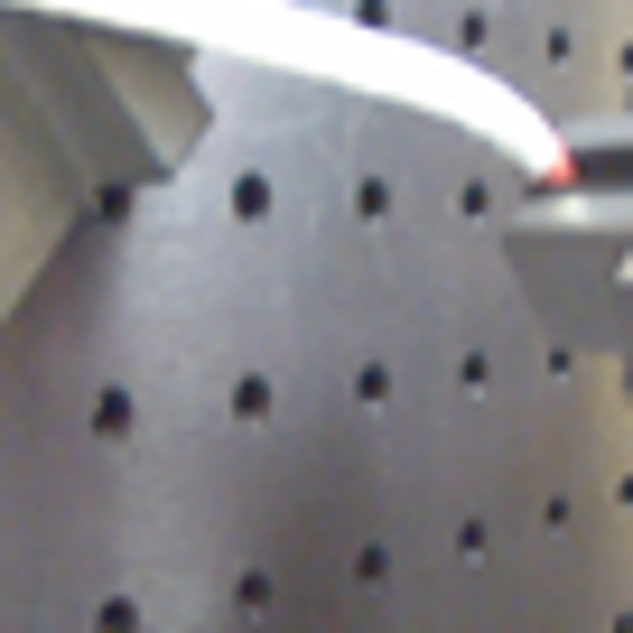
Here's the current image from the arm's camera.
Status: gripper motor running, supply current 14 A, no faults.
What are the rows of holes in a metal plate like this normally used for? Bolting or mounting things
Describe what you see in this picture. A blurry close-up shows a grey metal surface with rows of dark holes, a bright white curved strip with a reddish tip across the top, and grey angular parts at the left and right edges.
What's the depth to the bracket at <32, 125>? 13.4 centimeters
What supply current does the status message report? The reported supply current is 14 A.
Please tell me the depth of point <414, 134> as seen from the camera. 17.8 centimeters
